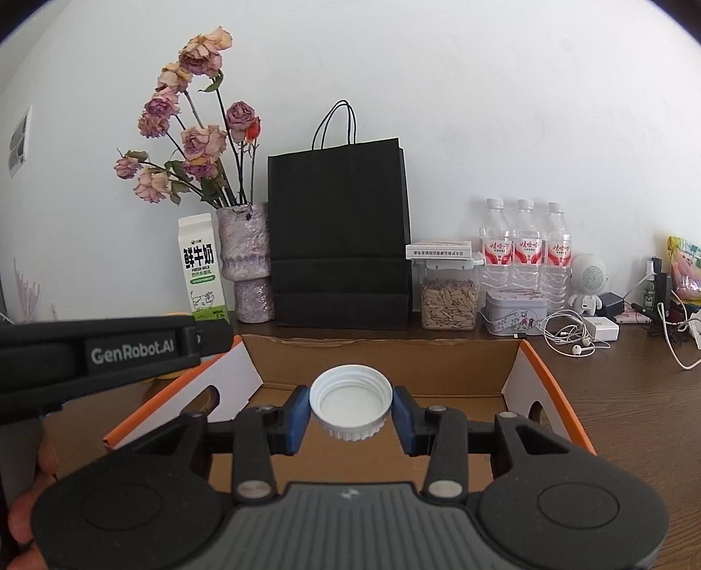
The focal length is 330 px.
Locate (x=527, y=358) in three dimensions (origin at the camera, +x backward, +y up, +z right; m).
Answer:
(-0.279, -0.040, 0.169)

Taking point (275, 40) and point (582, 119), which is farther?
point (275, 40)

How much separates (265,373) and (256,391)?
0.025 meters

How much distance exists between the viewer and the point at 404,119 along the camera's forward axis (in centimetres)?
53.8

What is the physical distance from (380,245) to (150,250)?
0.674 metres

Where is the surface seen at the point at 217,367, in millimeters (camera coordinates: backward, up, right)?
(-320, -53, -140)

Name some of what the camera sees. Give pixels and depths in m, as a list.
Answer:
- open cardboard box (381,358): 0.343 m
- small tin (515,314): 0.479 m
- white ribbed cap (351,401): 0.132 m

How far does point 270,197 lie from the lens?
1.814 ft

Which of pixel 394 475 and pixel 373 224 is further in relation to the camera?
pixel 373 224

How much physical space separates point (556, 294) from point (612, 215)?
0.738ft

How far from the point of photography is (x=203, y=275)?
571 millimetres

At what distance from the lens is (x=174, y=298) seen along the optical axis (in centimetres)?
81.0

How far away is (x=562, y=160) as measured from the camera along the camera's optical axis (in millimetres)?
480

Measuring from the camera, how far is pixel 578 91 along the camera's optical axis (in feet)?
1.357

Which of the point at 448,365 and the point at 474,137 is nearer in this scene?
the point at 448,365

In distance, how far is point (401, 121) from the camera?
21.30 inches

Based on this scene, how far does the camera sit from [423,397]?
0.345 meters

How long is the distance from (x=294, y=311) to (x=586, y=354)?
508 millimetres
